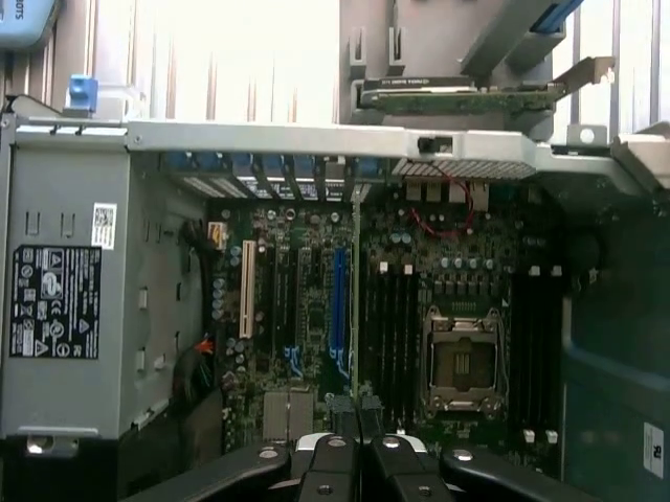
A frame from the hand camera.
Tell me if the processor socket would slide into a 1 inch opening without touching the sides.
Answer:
Nope
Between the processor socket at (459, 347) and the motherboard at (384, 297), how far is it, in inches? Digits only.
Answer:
3.2
